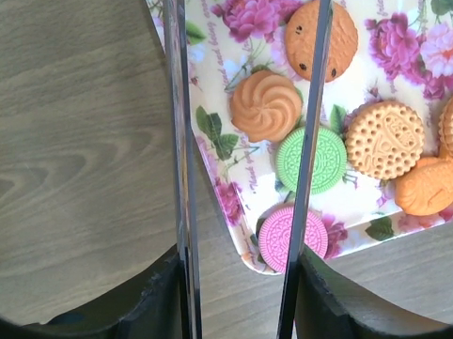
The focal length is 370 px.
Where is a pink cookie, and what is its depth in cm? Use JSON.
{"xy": [274, 232], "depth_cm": 23.8}
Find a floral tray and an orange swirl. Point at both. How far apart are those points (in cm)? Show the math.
Floral tray: pixel (438, 35), depth: about 21.3 cm
Orange swirl: pixel (266, 104), depth: about 20.8 cm
Gap across the image: about 11.0 cm
Depth gap = 21.3 - 20.8 = 0.5 cm
Distance = sqrt(gap across the image^2 + depth gap^2) = sqrt(11.0^2 + 0.5^2) = 11.0 cm
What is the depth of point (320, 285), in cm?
9.9
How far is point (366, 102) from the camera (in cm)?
22.3
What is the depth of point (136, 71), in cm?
21.5
